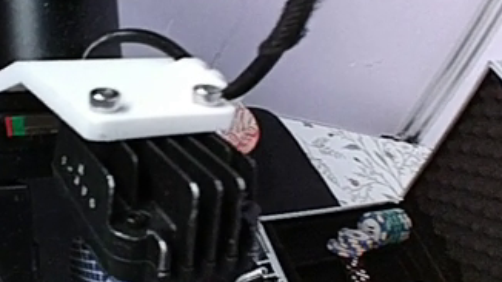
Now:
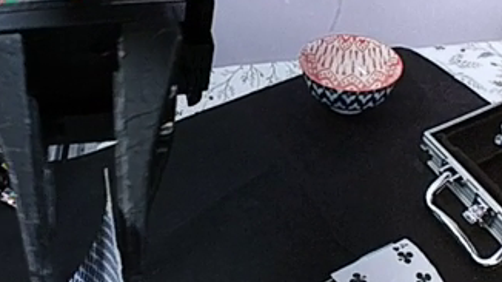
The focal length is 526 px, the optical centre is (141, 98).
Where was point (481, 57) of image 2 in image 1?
[346, 148]
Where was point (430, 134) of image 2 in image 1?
[260, 222]
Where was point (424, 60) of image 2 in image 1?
[285, 133]
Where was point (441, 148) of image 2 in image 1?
[266, 240]
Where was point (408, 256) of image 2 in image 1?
out of view
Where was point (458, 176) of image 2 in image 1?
[273, 275]
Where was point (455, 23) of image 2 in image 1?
[333, 103]
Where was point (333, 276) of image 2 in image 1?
out of view
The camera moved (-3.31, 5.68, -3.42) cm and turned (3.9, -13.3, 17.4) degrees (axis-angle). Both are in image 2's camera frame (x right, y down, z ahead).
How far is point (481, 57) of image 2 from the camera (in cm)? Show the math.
Match in image 1: (346, 148)
Lens distortion: too large to triangulate
Depth ~ 60.9 cm
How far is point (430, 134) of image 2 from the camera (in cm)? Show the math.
Match in image 1: (260, 222)
Lens distortion: too large to triangulate
Depth ~ 46.4 cm
